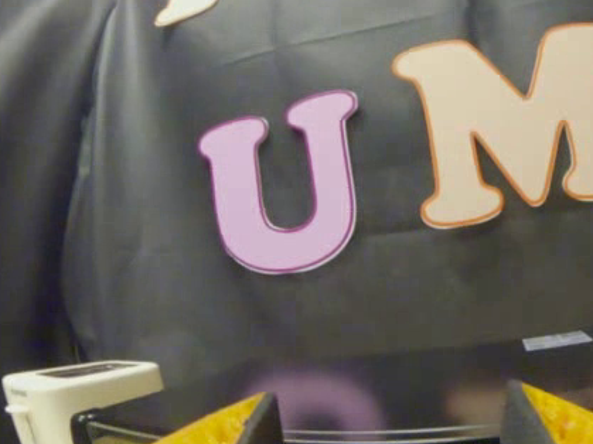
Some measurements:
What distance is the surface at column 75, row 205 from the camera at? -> about 94.3 cm
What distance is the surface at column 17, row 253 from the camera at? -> about 81.4 cm
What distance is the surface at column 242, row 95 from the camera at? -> about 82.7 cm
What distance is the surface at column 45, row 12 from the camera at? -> about 92.1 cm
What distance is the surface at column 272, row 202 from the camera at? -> about 77.0 cm
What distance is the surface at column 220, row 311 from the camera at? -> about 79.1 cm
